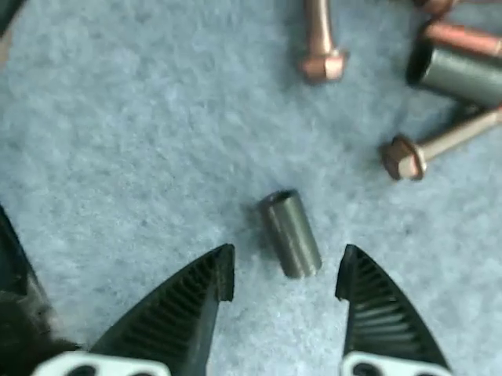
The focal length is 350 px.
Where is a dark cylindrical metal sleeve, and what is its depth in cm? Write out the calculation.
Pixel: (283, 211)
Edges: (276, 192), (305, 276)
Size in pixels = sqrt((305 - 276)^2 + (276 - 192)^2) = 89 px
Actual size ≈ 3.7 cm
Depth = focal length * actual size / size in pixels = 350 * 3.7 / 89 = 14.6 cm
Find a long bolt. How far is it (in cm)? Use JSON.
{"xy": [323, 66], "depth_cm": 12.7}
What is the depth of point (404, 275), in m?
0.166
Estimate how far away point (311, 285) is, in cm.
16.4
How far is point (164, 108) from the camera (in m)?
0.142
